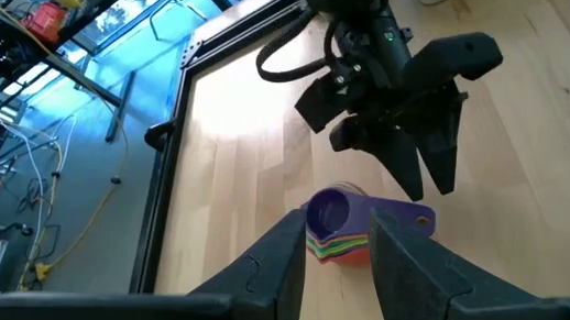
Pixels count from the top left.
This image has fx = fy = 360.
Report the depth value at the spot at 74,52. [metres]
3.897 m.
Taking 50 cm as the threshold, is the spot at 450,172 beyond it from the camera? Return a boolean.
False
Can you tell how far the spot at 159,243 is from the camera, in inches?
23.3 in.
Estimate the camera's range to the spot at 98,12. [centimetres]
196.7 cm.
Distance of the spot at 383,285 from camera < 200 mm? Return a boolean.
True
